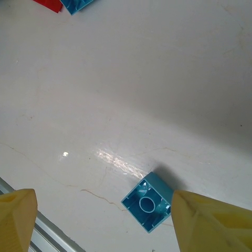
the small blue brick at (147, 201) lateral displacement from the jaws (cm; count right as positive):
3
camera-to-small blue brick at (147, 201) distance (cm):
16
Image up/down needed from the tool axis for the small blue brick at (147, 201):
down
